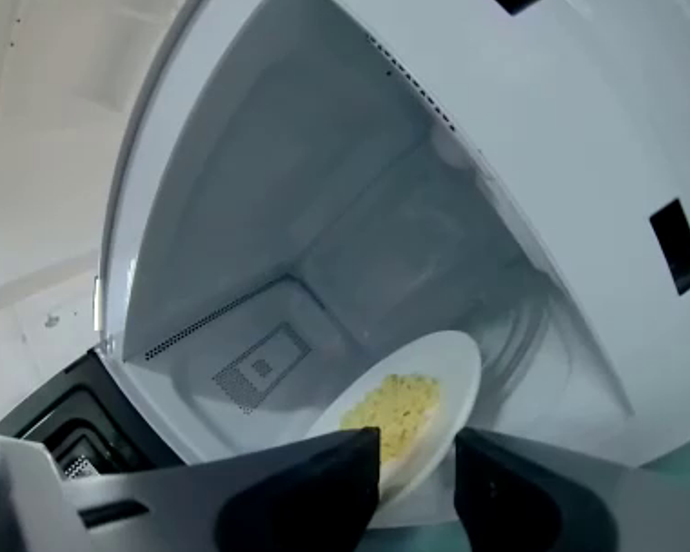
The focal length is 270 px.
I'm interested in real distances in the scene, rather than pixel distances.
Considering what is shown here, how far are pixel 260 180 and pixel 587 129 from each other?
0.570 feet

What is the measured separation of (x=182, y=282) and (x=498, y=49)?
23.5 centimetres

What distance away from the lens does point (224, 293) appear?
0.988 ft

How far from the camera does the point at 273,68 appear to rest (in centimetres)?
9.3

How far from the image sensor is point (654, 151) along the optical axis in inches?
1.30

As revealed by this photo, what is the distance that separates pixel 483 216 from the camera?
290 millimetres

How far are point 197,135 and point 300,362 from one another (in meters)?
0.325

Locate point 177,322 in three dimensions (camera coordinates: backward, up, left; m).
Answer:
(-0.253, -0.042, 0.162)

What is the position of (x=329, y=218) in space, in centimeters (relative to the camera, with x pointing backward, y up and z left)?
(-36.8, 7.6, 2.2)

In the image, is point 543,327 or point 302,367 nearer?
point 543,327

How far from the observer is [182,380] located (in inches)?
9.72

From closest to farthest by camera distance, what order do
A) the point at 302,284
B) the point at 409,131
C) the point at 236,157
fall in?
the point at 236,157 < the point at 409,131 < the point at 302,284

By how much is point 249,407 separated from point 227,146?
10.67 inches

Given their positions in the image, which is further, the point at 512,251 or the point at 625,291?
the point at 512,251

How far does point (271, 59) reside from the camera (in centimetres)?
8.7

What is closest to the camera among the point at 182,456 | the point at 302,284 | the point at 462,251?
the point at 182,456

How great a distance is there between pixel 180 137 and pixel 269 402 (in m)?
0.295

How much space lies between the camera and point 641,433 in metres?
0.052

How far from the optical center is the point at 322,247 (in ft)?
1.328

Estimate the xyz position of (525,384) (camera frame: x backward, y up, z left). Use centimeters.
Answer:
(-11.8, -5.8, -9.4)

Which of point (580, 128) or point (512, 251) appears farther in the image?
point (512, 251)

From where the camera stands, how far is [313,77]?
0.113 m

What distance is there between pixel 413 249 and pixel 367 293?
0.096 metres
